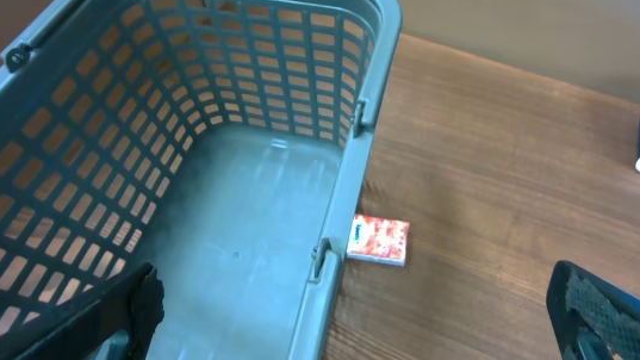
Approach-axis distance from fingertips to the small red packet, please. Use mm. Digits only.

300

Is the small red packet found on the right side of the jaws from the camera's view? Reply YES or NO.

YES

